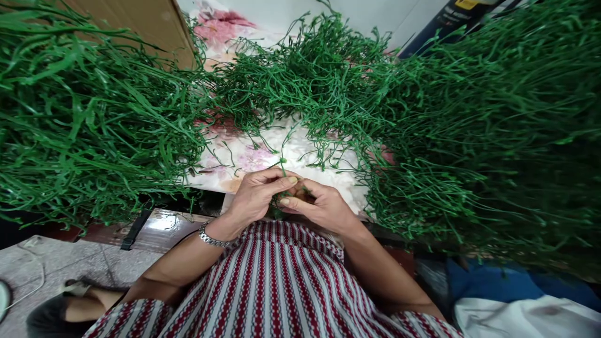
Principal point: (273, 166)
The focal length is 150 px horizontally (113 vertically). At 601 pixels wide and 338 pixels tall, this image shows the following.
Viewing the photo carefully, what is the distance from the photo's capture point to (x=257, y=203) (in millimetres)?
178

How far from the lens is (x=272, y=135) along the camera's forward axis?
0.308 meters

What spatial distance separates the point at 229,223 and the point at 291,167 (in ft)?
0.531

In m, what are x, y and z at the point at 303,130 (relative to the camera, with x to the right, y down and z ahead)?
(0.064, -0.101, 0.315)

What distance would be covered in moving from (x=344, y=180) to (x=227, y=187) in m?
0.217

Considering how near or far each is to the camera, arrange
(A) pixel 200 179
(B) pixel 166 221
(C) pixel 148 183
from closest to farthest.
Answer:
(C) pixel 148 183
(A) pixel 200 179
(B) pixel 166 221

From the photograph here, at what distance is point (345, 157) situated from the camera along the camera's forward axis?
0.987ft

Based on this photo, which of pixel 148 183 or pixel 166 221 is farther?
pixel 166 221

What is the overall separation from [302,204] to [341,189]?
0.108 m

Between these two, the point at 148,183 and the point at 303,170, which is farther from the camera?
the point at 303,170

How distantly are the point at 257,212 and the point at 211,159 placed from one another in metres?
0.163

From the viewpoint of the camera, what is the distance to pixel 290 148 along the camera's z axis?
29.8 centimetres

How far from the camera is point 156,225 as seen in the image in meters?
0.483

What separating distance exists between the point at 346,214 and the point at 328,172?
11.4cm

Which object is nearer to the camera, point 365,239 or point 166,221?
point 365,239

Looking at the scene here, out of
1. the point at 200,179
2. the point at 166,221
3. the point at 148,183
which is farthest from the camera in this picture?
the point at 166,221

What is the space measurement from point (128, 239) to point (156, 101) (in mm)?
575

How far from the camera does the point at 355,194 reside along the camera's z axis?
10.66 inches

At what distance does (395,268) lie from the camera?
8.35 inches

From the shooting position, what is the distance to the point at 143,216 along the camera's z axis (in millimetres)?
488

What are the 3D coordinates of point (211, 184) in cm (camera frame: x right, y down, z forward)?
(-10.8, 4.2, 26.3)

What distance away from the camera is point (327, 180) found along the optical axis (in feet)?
0.914

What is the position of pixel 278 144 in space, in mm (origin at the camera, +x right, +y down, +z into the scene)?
(10, -59, 301)
